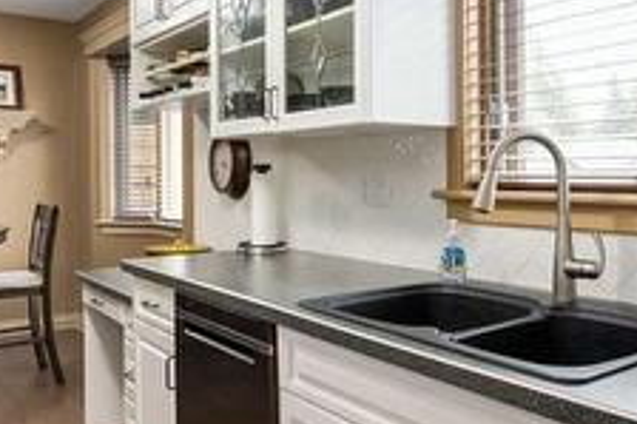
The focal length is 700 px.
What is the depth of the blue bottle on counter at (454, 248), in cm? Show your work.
Opposite edges: (453, 219), (453, 278)
Actual size ≈ 15.4 cm
Size in the image = 278 − 219 = 59 px
Depth = focal length × actual size / size in the image = 700 × 15.4 / 59 = 182.7 cm
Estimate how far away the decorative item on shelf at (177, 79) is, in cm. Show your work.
Opposite edges: (138, 89), (209, 77)
Actual size ≈ 30.7 cm
Size in the image = √((209 − 138)² + (89 − 77)²) = 72 px
Depth = focal length × actual size / size in the image = 700 × 30.7 / 72 = 298.5 cm
